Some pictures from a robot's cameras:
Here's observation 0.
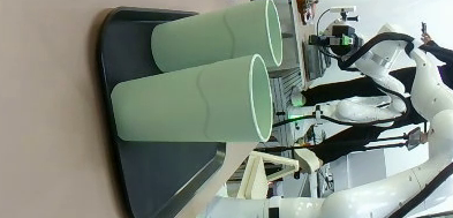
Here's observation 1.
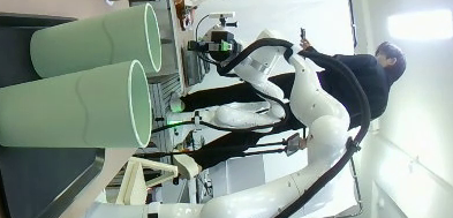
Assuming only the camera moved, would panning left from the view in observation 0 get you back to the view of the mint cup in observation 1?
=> no
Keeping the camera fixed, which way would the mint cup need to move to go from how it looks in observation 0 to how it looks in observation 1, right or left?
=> left
